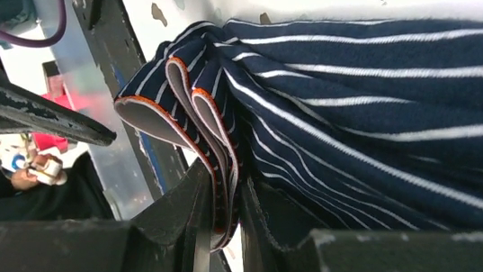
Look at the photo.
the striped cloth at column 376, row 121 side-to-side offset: right: 1.3 in
